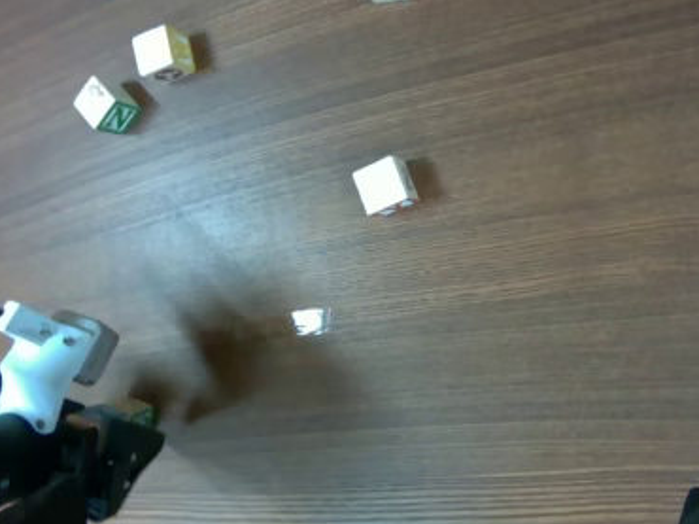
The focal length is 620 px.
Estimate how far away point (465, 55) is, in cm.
41.0
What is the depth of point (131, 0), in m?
0.49
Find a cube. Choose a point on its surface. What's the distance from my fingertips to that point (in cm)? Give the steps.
Where the fingertips would meet: at (379, 517), depth ≈ 9.5 cm
Cube: at (384, 180), depth ≈ 40.3 cm
Forward = object depth - fingertip depth = 40.3 - 9.5 = 30.8 cm
Right of the fingertips ≈ 0.2 cm
Down from the fingertips ≈ -10.8 cm
Total distance = √(forward² + right² + down²) = √(30.8² + 0.2² + (-10.8)²) = 32.6 cm
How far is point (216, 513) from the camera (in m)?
0.50
